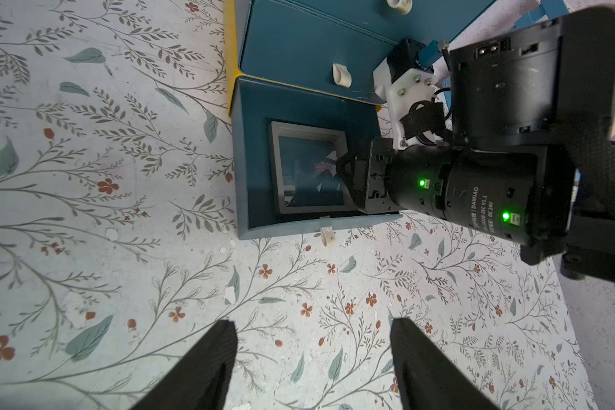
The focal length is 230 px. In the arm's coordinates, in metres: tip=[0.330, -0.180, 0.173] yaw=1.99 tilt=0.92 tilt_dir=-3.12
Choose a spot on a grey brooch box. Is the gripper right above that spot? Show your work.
Grey brooch box: pixel (309, 130)
Going straight down, the gripper lands at: (245, 306)
Error right in the image ~ 0.055 m
Error up in the image ~ 0.195 m
Image right, in the arm's axes = (cos(yaw), sin(yaw)) = (cos(1.99), sin(1.99)) = (-0.407, 0.913)
Image up, in the arm's axes = (-sin(yaw), cos(yaw)) = (-0.913, -0.407)
Move = error right * image right + error up * image up = 0.055 * (-0.407, 0.913) + 0.195 * (-0.913, -0.407) = (-0.200, -0.029) m
Target = tip + move = (0.330, -0.180) + (-0.200, -0.029) = (0.130, -0.209) m
Distance to move = sqrt((-0.200)**2 + (-0.029)**2) = 0.202 m
Lined up (within 0.02 m)? 0.202 >= 0.02, so no
